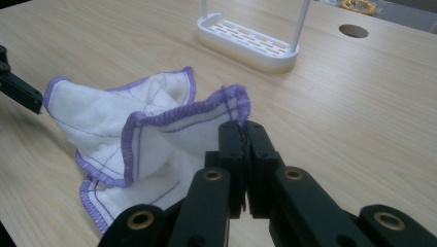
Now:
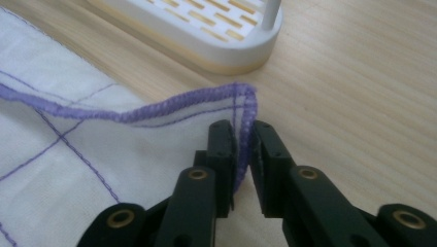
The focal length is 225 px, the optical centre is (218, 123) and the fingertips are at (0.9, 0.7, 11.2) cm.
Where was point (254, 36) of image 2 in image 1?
[286, 54]
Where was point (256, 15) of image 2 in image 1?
[285, 49]
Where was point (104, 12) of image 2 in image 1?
[208, 46]
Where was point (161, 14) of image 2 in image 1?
[237, 40]
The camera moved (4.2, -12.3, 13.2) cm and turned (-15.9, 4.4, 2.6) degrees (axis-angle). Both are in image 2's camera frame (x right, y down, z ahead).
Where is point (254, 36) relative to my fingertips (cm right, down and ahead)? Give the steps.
Same point in image 1: (286, 54)
Lens distortion: small
With the camera's turn undone = (286, 54) rotated by (15.9, -4.4, -2.6) degrees = (270, -24)
Disparity in y = -24 - 36 = -60 px
Pixels from centre = -24 - 123 = -147 px
Depth = (focal length · move down - pixels from centre · move ahead) / disparity = (225 · (-12.3) - (-147) · 13.2) / (-60) = (-2767.5 - (-1940.4)) / (-60) = -827.1 / (-60) = 13.8 cm
Right of the camera = (x - centre x) · depth / focal length = (254 - 218) · 13.8 / 225 = 2.2 cm
Down from the camera = (y - centre y) · depth / focal length = (36 - 123) · 13.8 / 225 = -5.3 cm
From the fingertips = (right, down, depth) - fingertips = (2.2, -5.3, 13.8) - (0.9, 0.7, 11.2) = (1.3, -6.0, 2.6) cm
Would closing now pinch that exact spot? no
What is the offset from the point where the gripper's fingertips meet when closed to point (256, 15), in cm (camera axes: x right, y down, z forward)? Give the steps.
Same point in image 1: (285, 49)
Lens distortion: small
With the camera's turn undone = (285, 49) rotated by (15.9, -4.4, -2.6) degrees = (269, -30)
Disparity in y = -30 - 15 = -45 px
Pixels from centre = -30 - 123 = -153 px
Depth = (focal length · move down - pixels from centre · move ahead) / disparity = (225 · (-12.3) - (-153) · 13.2) / (-45) = (-2767.5 - (-2019.6)) / (-45) = -747.9 / (-45) = 16.6 cm
Right of the camera = (x - centre x) · depth / focal length = (256 - 218) · 16.6 / 225 = 2.8 cm
Down from the camera = (y - centre y) · depth / focal length = (15 - 123) · 16.6 / 225 = -8.0 cm
From the fingertips = (right, down, depth) - fingertips = (2.8, -8.0, 16.6) - (0.9, 0.7, 11.2) = (1.9, -8.7, 5.4) cm
Would closing now pinch that exact spot? no
